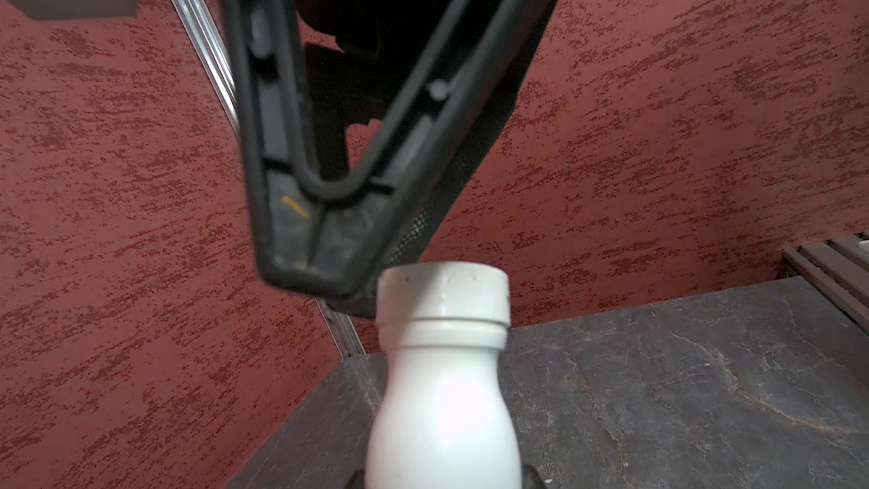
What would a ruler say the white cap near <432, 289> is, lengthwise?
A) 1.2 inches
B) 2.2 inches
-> A
